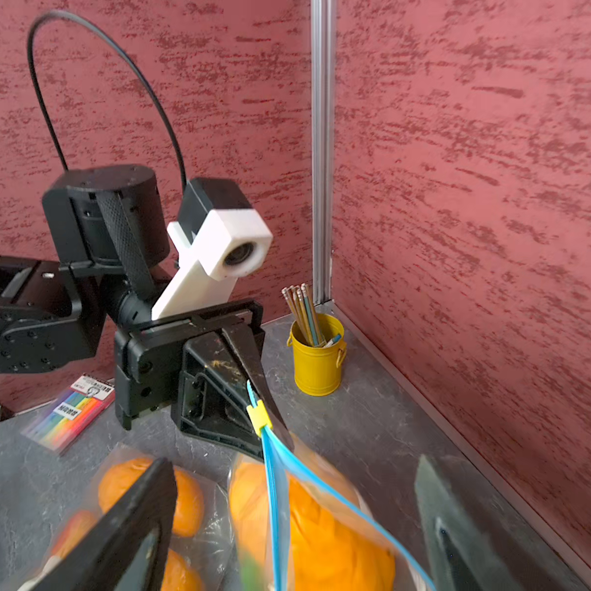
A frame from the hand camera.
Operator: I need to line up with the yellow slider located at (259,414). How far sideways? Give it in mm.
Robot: 21 millimetres left
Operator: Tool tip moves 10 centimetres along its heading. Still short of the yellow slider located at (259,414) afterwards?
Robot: No
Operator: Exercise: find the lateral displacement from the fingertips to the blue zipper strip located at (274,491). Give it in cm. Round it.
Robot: 1 centimetre left
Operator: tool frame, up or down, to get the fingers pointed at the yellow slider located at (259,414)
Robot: Down
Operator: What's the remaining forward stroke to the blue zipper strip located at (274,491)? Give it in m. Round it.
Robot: 0.04 metres
